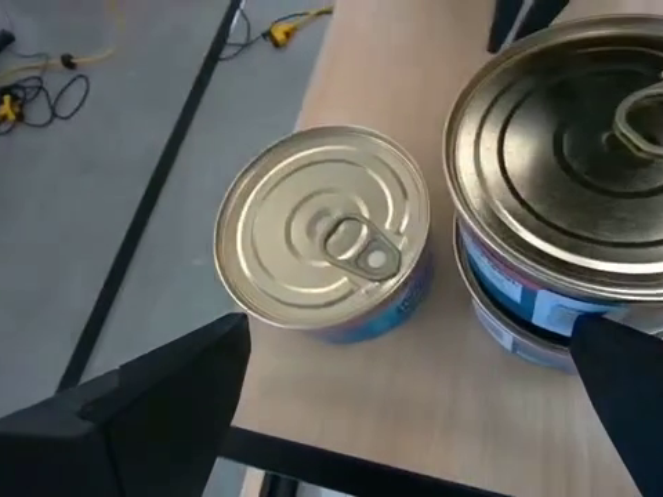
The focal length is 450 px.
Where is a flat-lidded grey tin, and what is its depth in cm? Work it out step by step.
Location: (323, 225)
Edge pixels: (216, 234), (427, 234)
Apparent size = 427 - 216 = 211 px
Actual size ≈ 8.0 cm
Depth = focal length * actual size / apparent size = 450 * 8.0 / 211 = 17.1 cm
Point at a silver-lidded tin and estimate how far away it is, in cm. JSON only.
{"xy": [539, 345], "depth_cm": 14.2}
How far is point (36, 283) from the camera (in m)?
1.567
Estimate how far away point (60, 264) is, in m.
1.579
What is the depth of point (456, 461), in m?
0.163
